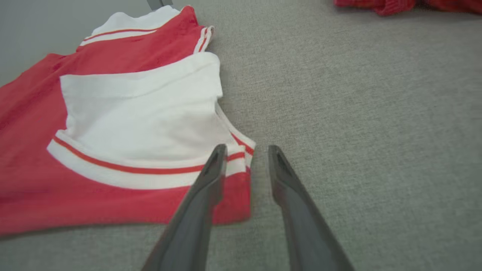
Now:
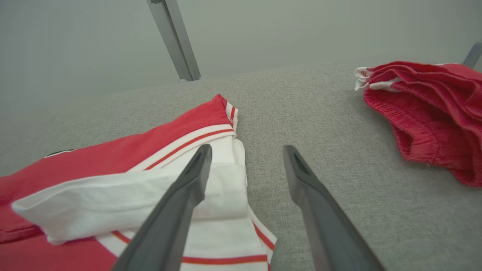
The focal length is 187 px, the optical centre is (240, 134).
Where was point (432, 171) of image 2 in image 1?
[358, 12]
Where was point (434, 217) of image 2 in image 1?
[354, 33]
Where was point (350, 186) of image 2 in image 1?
[291, 28]
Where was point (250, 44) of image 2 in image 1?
out of view
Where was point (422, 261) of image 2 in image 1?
[339, 54]
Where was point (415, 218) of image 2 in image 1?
[338, 36]
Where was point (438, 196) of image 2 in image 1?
[359, 23]
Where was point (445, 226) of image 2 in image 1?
[361, 36]
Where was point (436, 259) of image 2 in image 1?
[350, 52]
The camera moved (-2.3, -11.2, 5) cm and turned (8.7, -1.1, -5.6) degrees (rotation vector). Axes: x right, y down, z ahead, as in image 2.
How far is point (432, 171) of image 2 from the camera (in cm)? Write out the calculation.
Same point in image 1: (358, 12)
Lens distortion: too large to triangulate
Depth ≈ 14.4 cm
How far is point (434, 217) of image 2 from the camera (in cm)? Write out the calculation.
Same point in image 1: (354, 33)
Lens distortion: too large to triangulate
Depth ≈ 12.2 cm
